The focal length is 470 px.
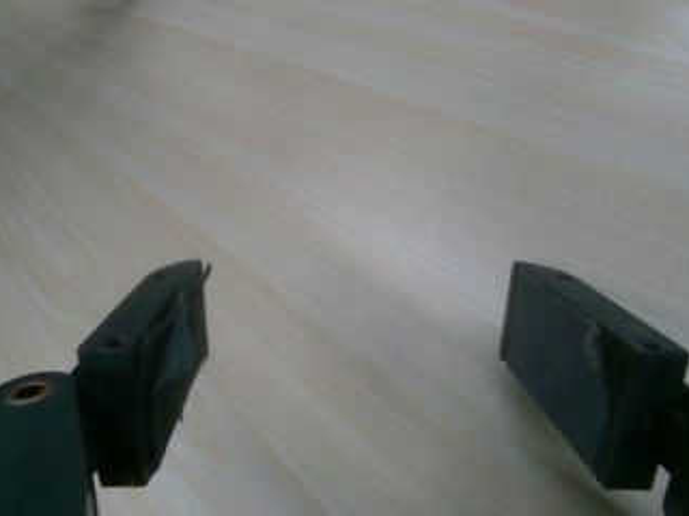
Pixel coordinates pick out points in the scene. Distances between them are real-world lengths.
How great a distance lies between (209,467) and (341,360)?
50 mm

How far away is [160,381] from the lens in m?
0.073

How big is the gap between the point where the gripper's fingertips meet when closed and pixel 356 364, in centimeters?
3.1

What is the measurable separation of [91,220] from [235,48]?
105 mm

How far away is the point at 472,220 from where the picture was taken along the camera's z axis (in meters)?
0.140

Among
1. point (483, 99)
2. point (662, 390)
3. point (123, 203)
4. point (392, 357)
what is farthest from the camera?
point (123, 203)

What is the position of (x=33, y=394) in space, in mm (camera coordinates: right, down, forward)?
(-44, 19, 62)

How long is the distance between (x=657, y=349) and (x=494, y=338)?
0.057 metres

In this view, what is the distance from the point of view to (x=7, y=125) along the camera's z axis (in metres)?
0.267

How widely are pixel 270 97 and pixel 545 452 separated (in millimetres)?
161

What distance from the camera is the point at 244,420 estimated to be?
0.136 metres

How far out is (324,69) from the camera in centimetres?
19.1

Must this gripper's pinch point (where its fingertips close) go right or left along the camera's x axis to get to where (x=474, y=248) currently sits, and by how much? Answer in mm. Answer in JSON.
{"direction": "right", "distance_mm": 36}

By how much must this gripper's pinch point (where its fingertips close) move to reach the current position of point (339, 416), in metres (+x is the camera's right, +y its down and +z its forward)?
(-0.002, 0.037, 0.015)

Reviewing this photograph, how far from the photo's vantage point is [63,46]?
0.943 feet

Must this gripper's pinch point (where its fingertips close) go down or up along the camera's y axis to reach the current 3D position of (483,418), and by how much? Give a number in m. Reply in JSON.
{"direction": "down", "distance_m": 0.033}

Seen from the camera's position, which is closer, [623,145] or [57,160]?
[623,145]

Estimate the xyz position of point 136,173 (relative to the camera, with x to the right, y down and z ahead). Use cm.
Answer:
(-9.3, -3.8, 20.4)

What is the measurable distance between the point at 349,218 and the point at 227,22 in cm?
14.4

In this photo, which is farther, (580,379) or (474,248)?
(474,248)

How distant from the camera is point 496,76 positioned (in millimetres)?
161

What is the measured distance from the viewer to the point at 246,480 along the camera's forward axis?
0.421 ft

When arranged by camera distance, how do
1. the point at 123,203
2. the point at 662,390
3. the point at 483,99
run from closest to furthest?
1. the point at 662,390
2. the point at 483,99
3. the point at 123,203

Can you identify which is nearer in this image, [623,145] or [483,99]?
[623,145]

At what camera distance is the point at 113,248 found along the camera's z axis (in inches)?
7.39

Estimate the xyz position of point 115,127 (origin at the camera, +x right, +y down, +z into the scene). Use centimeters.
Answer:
(-11.5, -6.5, 22.6)
